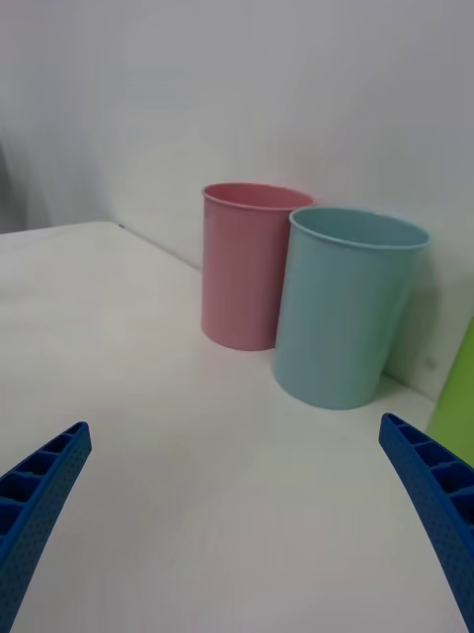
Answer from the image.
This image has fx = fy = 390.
I need to know: is the lime green bin near <459, 396> over 0.2 m from the camera?
Yes.
I need to know: is point <220, 61> over 0.3 m from the camera?
Yes.
I need to know: is the light blue bin near <346, 308> over 1 m from the camera?
No.
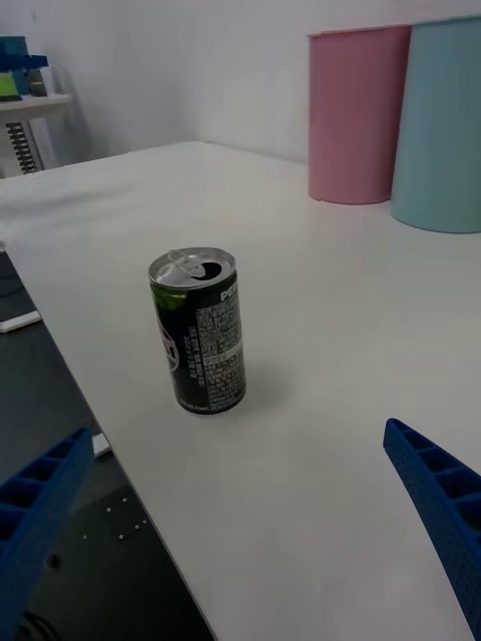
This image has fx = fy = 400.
I need to know: is the can near <198, 335> over 0.1 m from the camera?
Yes.
I need to know: is point <443, 577> over 0.1 m from the camera?
Yes.
I need to know: is point <406, 86> over 0.2 m from the camera?
Yes.
